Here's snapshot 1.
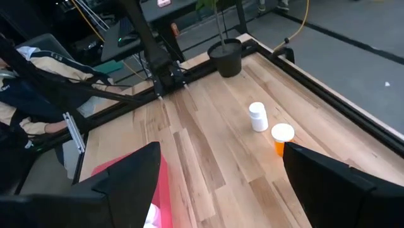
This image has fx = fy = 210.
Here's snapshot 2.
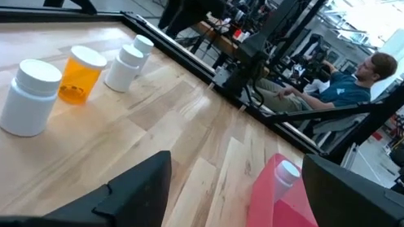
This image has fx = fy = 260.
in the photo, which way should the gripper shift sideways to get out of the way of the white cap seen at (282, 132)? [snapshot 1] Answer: left
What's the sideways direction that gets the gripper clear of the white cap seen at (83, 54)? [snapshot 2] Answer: right
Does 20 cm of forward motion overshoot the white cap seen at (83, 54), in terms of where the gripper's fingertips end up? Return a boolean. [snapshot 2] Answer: false
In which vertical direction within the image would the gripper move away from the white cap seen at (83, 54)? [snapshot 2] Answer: down
